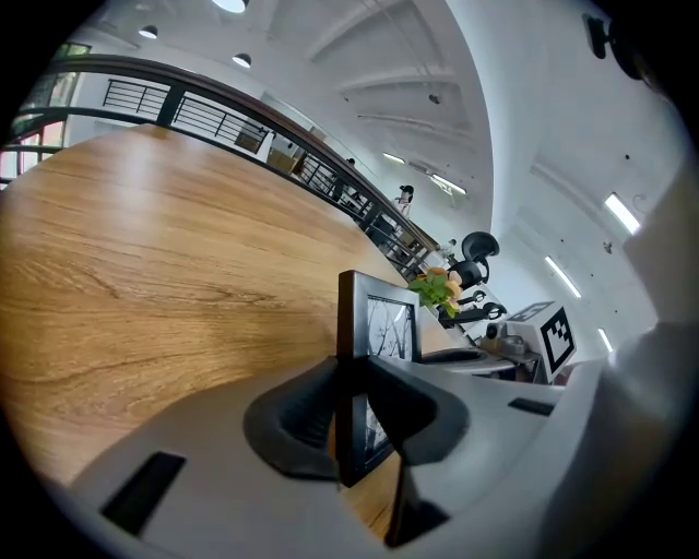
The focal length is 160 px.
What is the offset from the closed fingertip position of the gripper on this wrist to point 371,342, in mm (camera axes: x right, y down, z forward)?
(8, -6, 5)

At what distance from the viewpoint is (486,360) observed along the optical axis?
0.13m

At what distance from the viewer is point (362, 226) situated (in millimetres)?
1197

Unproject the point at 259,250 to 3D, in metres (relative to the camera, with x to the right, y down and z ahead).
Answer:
(-0.122, -0.036, 0.204)

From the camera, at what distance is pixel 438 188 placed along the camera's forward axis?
4.49m

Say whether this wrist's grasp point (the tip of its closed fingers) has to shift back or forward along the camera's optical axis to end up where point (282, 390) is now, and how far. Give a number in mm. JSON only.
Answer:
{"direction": "back", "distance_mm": 48}

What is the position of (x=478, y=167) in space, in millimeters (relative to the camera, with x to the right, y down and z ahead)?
(3068, -2618, 2877)

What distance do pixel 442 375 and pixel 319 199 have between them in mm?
813

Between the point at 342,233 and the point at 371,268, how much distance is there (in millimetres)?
168

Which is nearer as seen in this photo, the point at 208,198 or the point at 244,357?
the point at 244,357

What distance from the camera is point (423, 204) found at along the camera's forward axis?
4.82m

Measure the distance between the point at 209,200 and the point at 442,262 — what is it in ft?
8.10

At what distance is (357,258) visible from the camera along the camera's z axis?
1.484 feet

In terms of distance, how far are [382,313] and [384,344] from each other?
25 mm

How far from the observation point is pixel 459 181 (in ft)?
12.60

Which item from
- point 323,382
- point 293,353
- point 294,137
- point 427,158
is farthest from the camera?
point 427,158

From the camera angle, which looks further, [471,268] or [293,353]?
[471,268]

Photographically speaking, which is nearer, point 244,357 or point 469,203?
point 244,357

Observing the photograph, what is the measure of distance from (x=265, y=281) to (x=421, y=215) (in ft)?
18.57

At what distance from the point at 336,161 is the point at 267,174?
407mm

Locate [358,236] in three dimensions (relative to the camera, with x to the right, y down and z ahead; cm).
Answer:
(3.7, -17.0, 66.9)

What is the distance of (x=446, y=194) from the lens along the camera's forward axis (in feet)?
14.47

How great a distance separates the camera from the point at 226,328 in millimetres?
111

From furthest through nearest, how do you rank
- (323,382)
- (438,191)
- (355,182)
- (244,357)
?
(438,191) > (355,182) > (244,357) > (323,382)

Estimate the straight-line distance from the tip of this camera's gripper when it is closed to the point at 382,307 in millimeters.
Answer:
38

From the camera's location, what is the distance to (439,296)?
0.867 ft

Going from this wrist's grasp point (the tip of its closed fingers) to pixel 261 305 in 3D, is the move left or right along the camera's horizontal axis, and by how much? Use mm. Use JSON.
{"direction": "left", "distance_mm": 95}
